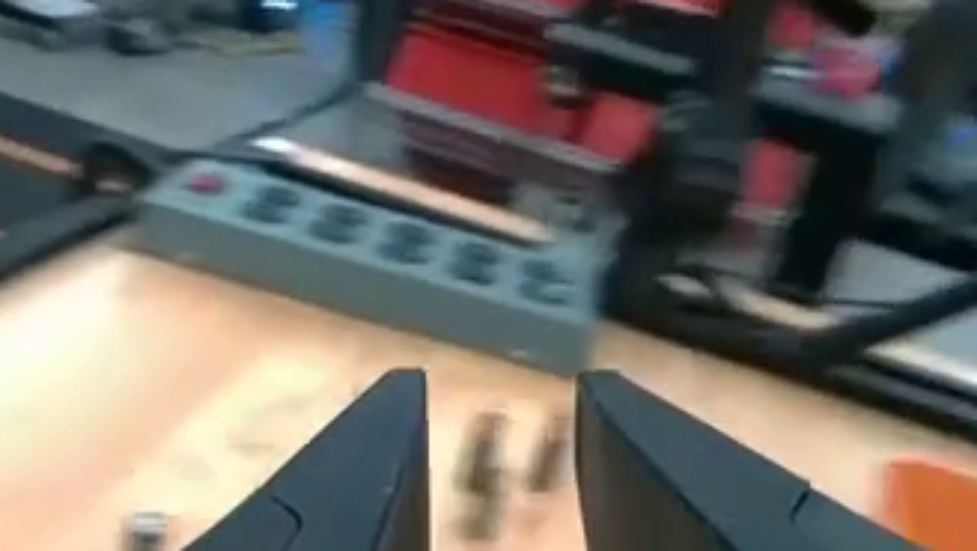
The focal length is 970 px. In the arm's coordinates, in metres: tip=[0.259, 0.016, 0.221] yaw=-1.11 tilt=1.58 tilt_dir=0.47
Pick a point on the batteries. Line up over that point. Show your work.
Batteries: at (487, 469)
Spot straight below the gripper: below the image
Offset right in the image ≈ 0.078 m
Offset up in the image ≈ 0.340 m
Image right, in the arm's axes = (cos(yaw), sin(yaw)) = (cos(-1.11), sin(-1.11)) = (0.445, -0.896)
Image up, in the arm's axes = (-sin(yaw), cos(yaw)) = (0.896, 0.445)
Move = offset right × image right + offset up × image up = 0.078 × (0.445, -0.896) + 0.340 × (0.896, 0.445) = (0.339, 0.081) m
New position = tip + move = (0.259, 0.016) + (0.339, 0.081) = (0.598, 0.097) m
Length of the move = √(0.339² + 0.081²) = 0.349 m
Already lined up (within 0.02 m)? 0.349 ≥ 0.02, so no
